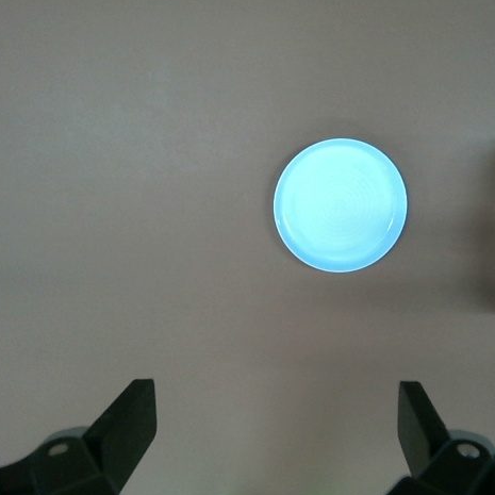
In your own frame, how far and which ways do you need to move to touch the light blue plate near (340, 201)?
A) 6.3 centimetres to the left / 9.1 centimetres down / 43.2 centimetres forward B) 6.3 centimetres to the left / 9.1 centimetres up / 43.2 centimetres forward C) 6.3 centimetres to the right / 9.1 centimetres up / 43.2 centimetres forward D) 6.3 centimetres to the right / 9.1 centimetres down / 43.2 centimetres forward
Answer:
C)
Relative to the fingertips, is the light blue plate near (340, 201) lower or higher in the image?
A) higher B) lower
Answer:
A)
